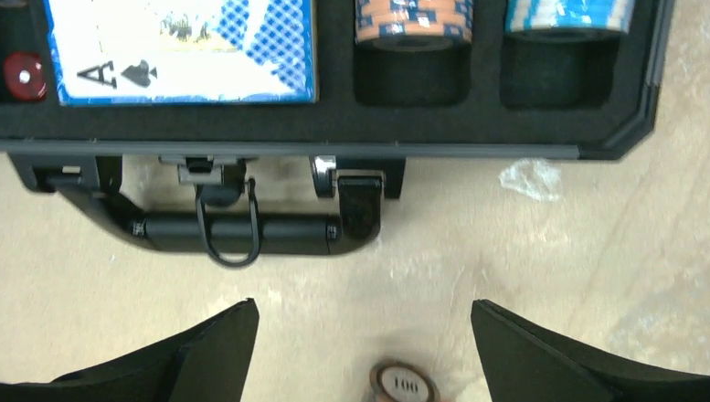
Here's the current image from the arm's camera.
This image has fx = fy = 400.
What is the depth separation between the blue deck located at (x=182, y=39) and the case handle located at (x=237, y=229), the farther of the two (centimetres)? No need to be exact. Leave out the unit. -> 6
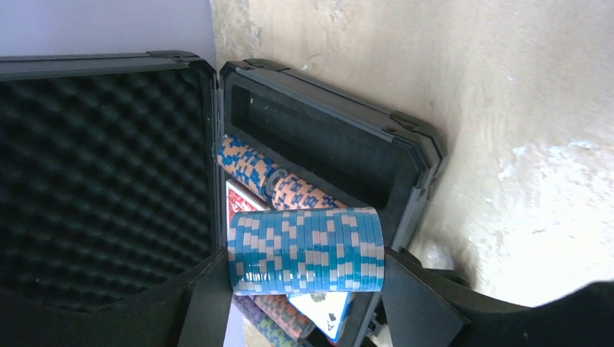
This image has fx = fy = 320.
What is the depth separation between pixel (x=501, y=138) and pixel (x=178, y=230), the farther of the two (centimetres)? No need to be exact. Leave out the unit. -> 17
